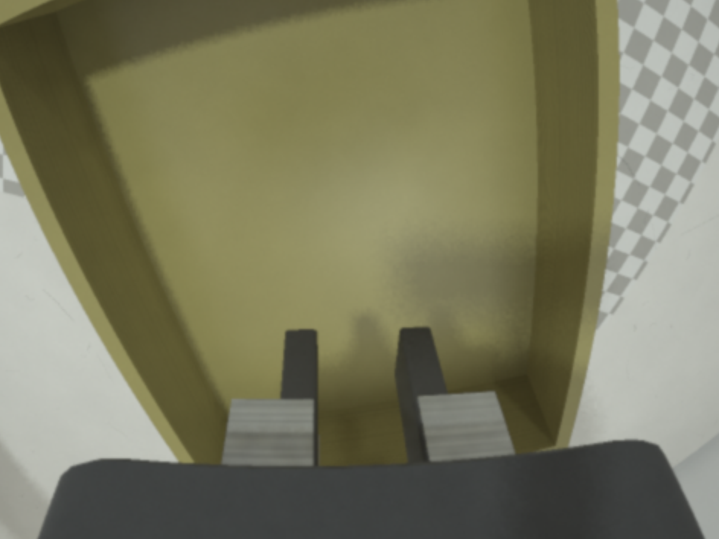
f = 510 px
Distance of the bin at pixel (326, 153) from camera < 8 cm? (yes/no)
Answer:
No
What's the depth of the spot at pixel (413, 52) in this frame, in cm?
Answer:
16.7
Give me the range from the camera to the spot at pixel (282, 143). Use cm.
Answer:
18.2
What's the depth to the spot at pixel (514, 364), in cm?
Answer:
25.9
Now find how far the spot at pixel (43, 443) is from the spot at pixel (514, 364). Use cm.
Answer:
30.6
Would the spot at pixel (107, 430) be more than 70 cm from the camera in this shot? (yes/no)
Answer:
No
